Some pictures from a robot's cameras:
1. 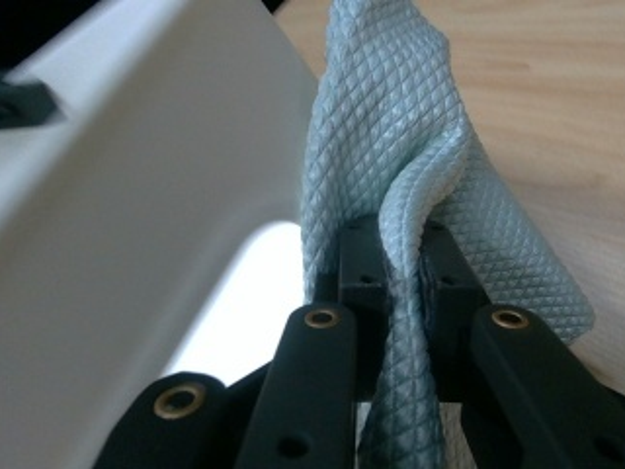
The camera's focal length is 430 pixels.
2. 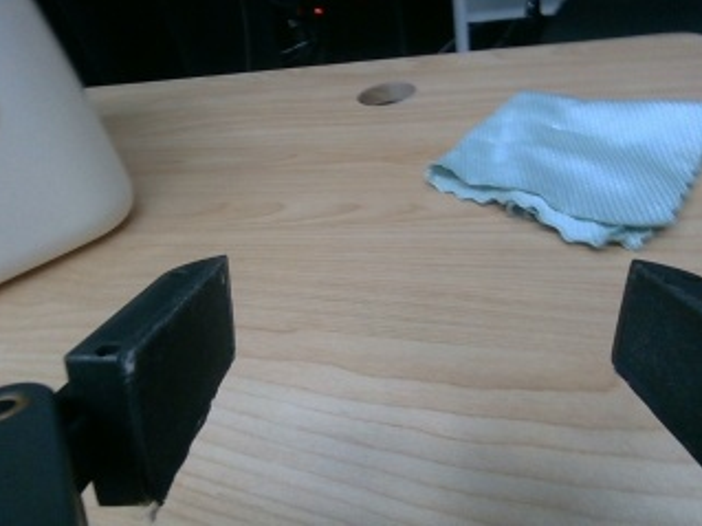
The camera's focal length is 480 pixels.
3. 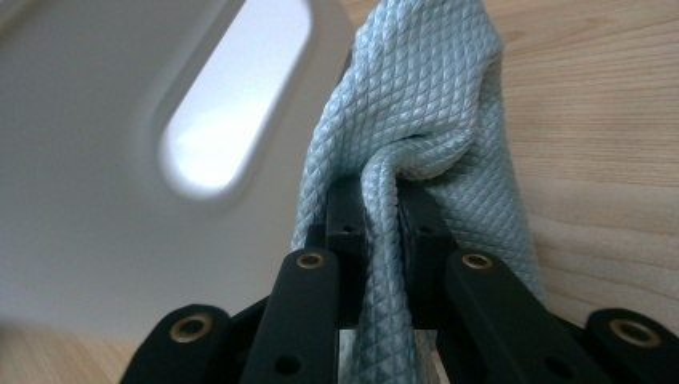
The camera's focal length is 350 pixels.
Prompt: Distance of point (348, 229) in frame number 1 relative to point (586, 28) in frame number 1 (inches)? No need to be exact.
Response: 8 inches

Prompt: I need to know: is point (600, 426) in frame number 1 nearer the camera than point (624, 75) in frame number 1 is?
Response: yes

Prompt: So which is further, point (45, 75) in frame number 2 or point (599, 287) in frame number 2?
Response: point (45, 75) in frame number 2

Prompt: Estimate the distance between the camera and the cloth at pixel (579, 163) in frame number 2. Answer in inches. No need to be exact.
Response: 10 inches

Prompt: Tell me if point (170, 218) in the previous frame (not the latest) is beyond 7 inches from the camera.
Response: yes

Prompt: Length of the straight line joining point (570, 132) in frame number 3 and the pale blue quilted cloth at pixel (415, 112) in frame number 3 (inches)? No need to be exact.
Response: 4 inches

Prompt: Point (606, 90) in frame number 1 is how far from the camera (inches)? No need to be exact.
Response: 7 inches

